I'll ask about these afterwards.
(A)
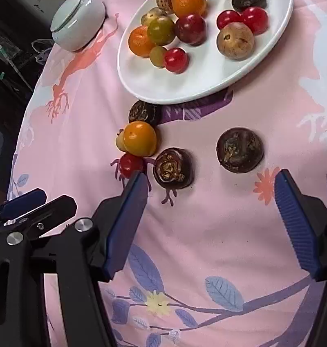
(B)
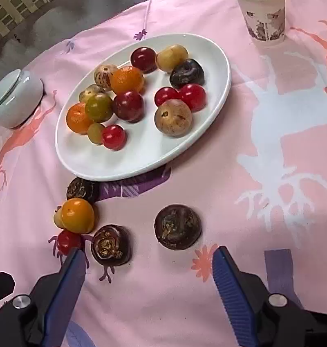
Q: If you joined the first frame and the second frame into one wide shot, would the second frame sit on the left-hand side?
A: No
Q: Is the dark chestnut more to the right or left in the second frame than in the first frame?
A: Left
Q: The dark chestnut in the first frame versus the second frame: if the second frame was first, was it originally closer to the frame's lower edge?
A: Yes
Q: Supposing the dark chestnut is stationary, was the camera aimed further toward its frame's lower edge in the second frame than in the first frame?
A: No
